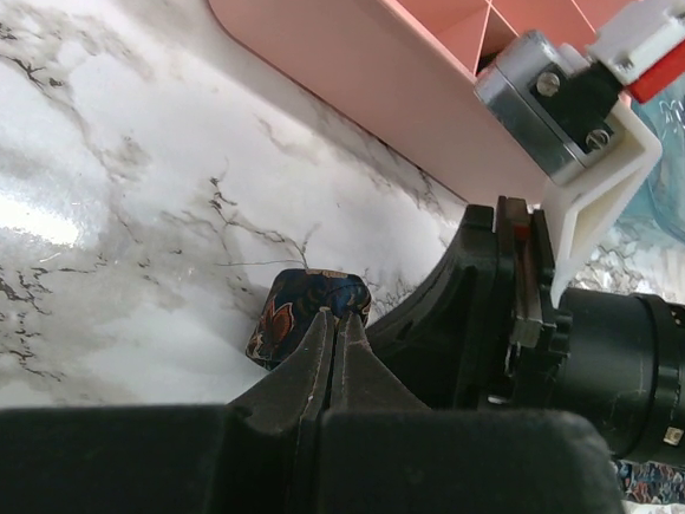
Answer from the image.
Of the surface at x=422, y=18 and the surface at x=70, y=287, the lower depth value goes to the surface at x=70, y=287.
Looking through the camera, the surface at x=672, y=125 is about 545 mm away.
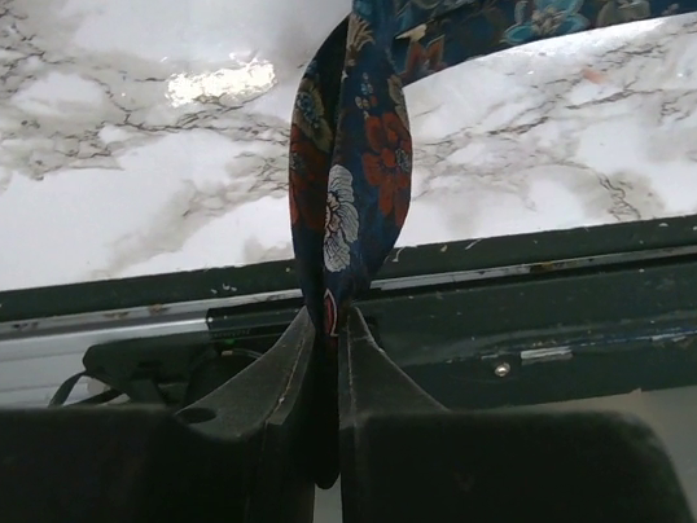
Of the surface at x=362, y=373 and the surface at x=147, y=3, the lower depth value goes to the surface at x=362, y=373.
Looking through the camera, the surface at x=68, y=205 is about 277 mm away.
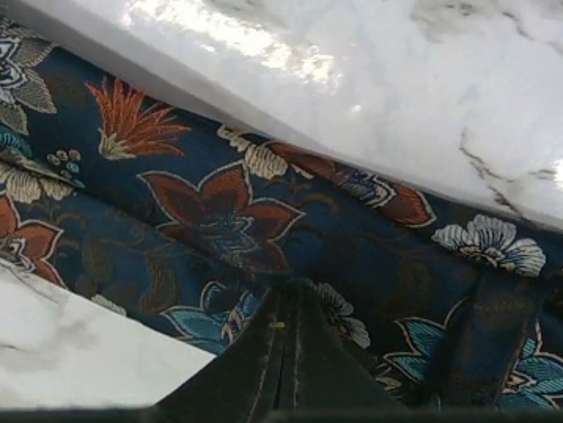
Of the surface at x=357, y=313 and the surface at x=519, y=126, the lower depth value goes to the surface at x=519, y=126.
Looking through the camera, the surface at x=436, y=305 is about 137 mm away.
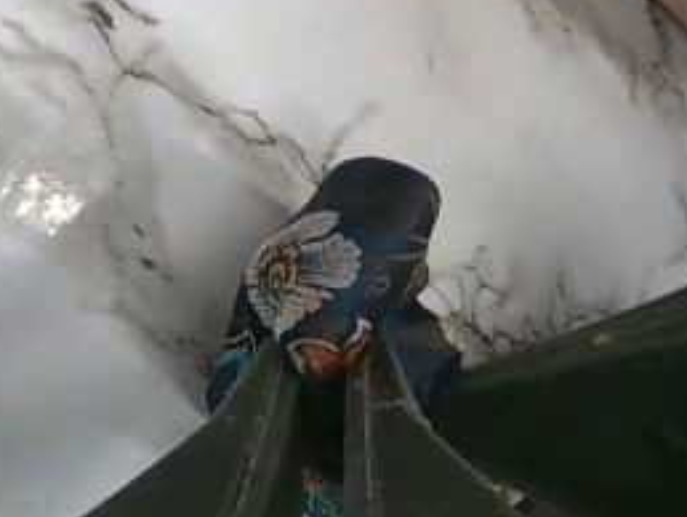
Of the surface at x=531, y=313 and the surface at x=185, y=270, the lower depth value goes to the surface at x=185, y=270.
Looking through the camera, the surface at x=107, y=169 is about 164 mm away.
